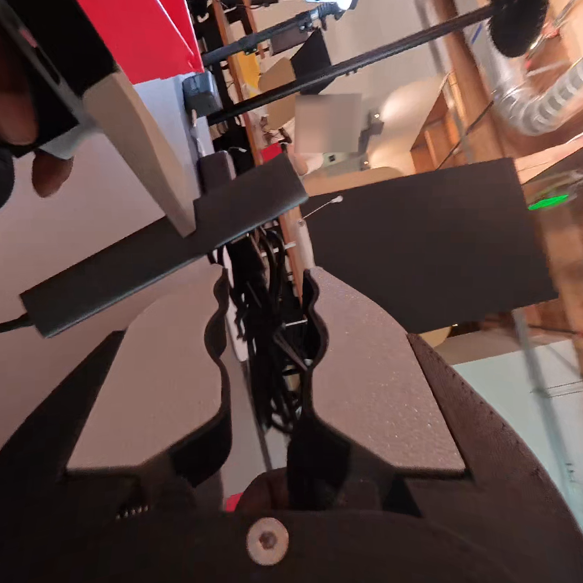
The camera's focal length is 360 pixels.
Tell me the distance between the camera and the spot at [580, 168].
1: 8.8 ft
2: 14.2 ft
1: 8.8 ft
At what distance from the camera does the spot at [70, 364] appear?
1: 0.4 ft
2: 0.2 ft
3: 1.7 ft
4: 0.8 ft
4: 0.8 ft
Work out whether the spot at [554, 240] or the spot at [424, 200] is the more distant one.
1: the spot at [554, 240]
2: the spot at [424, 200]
1: the spot at [554, 240]
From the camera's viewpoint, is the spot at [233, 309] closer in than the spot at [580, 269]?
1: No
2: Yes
2: Yes
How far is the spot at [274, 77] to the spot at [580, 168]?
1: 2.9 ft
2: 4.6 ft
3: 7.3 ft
3: 7.3 ft
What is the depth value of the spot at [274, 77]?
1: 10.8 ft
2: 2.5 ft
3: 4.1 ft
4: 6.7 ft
4: 6.7 ft
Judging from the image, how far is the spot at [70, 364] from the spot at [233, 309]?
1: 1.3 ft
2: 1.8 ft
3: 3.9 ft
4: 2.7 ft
1: 1.3 ft
